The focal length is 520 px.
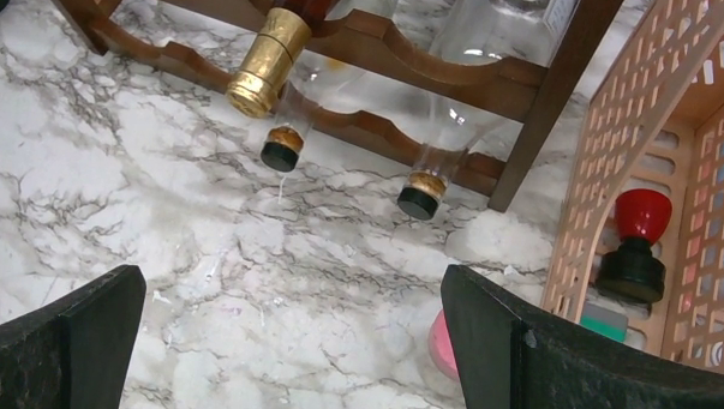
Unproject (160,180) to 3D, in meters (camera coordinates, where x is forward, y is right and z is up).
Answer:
(0.449, -0.180, 0.021)

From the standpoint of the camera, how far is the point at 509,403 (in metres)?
0.102

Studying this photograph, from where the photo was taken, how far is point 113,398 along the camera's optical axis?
0.396 feet

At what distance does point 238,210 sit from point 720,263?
13.40 inches

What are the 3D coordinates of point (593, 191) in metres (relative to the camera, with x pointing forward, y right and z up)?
(0.362, 0.153, 0.009)

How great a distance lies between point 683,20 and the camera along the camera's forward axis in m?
0.285

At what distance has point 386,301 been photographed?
1.314 ft

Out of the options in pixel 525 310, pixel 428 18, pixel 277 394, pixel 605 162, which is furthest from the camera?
pixel 428 18

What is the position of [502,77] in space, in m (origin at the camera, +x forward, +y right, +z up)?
(0.299, 0.077, 0.071)

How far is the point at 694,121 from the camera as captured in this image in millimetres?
429

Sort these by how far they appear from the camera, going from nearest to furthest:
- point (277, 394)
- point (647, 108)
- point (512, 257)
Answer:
point (647, 108), point (277, 394), point (512, 257)

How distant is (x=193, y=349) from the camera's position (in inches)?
15.40

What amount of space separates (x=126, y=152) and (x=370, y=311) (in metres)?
0.265

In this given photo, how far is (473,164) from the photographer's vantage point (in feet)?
1.301

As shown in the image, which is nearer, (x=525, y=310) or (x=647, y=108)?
(x=525, y=310)

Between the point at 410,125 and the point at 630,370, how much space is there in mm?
390

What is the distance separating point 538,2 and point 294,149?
0.781ft

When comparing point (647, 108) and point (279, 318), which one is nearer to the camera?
point (647, 108)

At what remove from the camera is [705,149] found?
414 mm

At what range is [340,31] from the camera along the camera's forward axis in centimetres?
31.9

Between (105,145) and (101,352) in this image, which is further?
(105,145)

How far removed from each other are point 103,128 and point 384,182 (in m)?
0.271

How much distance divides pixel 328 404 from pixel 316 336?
5.0 centimetres
